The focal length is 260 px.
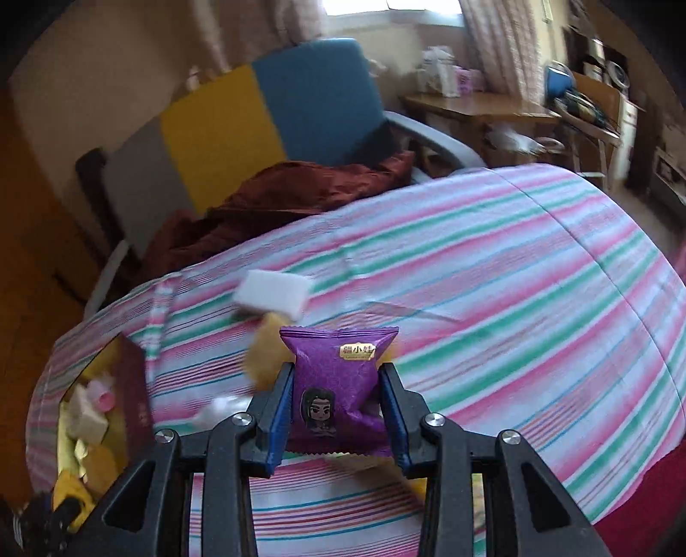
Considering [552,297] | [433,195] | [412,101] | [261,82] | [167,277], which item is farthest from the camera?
[412,101]

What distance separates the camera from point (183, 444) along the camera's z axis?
6.5 cm

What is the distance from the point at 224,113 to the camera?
0.653m

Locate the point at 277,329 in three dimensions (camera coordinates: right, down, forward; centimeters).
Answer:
(-5.6, 2.8, 24.2)

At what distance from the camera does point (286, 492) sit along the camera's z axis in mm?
180

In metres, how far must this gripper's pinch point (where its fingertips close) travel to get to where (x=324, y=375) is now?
0.026

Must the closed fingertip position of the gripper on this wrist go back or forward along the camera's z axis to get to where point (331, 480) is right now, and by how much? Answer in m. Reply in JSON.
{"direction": "forward", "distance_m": 0.053}

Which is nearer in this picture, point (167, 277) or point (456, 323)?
point (456, 323)

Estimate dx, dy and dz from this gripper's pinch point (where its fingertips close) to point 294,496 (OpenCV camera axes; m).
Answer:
(-0.038, 0.132, 0.048)

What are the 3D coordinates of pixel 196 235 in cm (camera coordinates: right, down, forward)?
(-33.0, -15.0, 54.2)

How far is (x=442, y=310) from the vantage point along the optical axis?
25.9cm

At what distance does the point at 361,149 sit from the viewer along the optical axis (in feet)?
2.612

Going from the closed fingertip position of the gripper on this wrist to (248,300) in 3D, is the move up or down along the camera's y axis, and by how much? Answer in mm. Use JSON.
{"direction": "up", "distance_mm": 34}

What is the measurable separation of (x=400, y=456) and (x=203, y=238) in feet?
1.826

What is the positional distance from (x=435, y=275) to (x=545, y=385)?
0.173 m

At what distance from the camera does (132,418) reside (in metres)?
0.212

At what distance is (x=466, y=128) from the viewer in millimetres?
622

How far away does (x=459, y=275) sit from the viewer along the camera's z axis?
0.916 feet

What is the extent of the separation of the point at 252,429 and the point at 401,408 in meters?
0.049

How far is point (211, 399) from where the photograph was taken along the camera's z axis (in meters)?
0.258

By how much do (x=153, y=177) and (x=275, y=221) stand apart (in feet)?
2.266

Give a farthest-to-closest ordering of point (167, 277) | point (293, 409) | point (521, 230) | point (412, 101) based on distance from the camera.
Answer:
1. point (412, 101)
2. point (167, 277)
3. point (521, 230)
4. point (293, 409)

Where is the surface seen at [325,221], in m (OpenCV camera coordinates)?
(-0.018, -0.124, 0.406)

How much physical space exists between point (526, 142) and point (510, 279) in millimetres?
838

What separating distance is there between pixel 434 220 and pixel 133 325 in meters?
0.553

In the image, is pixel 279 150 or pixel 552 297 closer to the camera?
pixel 552 297

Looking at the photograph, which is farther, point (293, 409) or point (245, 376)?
point (245, 376)
